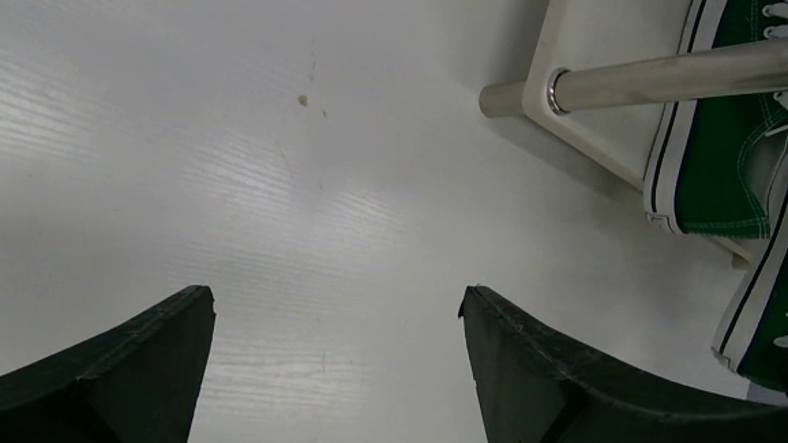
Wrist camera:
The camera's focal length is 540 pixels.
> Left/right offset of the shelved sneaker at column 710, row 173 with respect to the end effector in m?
Right by 0.261 metres
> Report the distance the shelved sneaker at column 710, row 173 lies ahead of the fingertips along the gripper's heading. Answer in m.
0.193 metres
